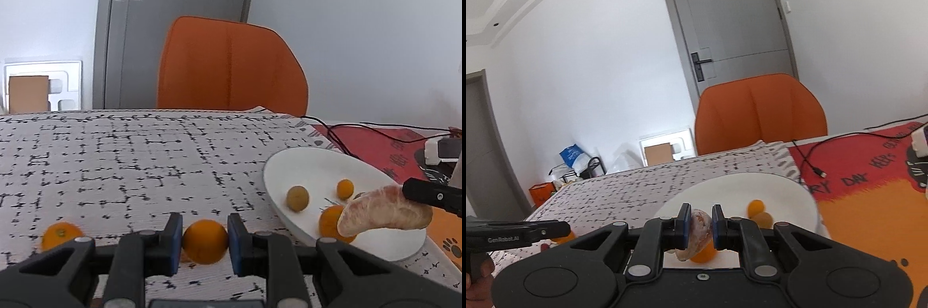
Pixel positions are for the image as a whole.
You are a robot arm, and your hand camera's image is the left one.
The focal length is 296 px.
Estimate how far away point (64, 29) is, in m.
1.34
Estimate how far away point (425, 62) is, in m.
0.68
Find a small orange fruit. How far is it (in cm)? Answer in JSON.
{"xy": [344, 189], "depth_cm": 33.1}
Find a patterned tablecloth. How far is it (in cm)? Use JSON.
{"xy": [91, 171], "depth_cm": 30.8}
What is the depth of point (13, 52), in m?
1.28
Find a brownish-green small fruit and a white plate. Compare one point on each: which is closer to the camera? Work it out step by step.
Brownish-green small fruit: pixel (298, 197), depth ~ 29.6 cm
White plate: pixel (293, 163), depth ~ 34.9 cm
Compare the depths: 29.6 < 34.9
Closer: brownish-green small fruit
